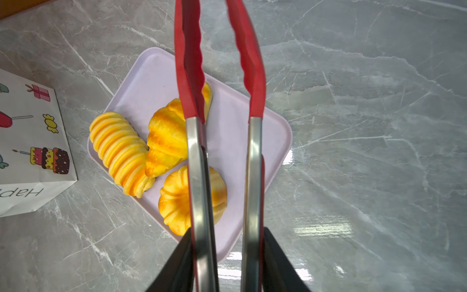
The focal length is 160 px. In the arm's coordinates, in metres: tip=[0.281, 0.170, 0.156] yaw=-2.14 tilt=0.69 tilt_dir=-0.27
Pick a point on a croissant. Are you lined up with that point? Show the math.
Croissant: at (164, 136)
Where the gripper would land if it went straight down: (253, 201)
Error right in the image ≈ -0.108 m
Error up in the image ≈ 0.078 m
Image right, in the arm's axes = (cos(yaw), sin(yaw)) = (cos(-2.14), sin(-2.14)) = (-0.539, -0.842)
Image up, in the arm's axes = (-sin(yaw), cos(yaw)) = (0.842, -0.539)
Move = error right × image right + error up × image up = -0.108 × (-0.539, -0.842) + 0.078 × (0.842, -0.539) = (0.124, 0.049) m
Target = tip + move = (0.281, 0.170) + (0.124, 0.049) = (0.405, 0.219) m
Distance to move = √(0.124² + 0.049²) = 0.133 m
Lined up (within 0.02 m)? 0.133 ≥ 0.02, so no
